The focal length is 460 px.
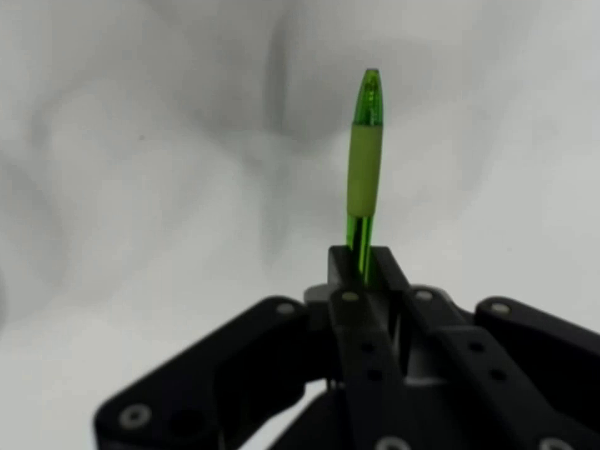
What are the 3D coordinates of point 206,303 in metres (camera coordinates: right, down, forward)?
(-0.060, 0.050, 0.291)

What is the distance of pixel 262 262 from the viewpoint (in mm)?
276

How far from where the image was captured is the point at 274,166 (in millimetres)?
243

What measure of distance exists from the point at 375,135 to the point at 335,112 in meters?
0.087

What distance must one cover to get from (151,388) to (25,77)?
0.613 ft

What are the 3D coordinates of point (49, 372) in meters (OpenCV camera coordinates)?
(-0.179, 0.105, 0.318)

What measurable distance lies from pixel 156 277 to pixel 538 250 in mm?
233

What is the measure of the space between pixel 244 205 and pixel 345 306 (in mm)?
142

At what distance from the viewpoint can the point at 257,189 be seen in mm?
250

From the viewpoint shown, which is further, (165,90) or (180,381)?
(165,90)

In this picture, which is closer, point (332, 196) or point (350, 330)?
point (350, 330)

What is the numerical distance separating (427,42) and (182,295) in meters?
0.199

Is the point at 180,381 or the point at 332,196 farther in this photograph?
the point at 332,196

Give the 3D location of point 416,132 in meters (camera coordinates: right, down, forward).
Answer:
(0.060, -0.047, 0.240)

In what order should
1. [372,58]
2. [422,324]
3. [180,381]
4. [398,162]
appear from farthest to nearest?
[398,162] → [372,58] → [422,324] → [180,381]

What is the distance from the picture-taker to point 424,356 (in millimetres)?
112

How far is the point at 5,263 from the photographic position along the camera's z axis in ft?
0.870

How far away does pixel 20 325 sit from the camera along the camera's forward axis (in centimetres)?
29.2

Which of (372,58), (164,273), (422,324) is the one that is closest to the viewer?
(422,324)

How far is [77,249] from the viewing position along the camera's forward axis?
0.263m

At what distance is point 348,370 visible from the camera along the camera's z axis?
90 millimetres

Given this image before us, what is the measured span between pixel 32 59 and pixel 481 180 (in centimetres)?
23.5

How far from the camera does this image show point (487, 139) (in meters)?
0.244
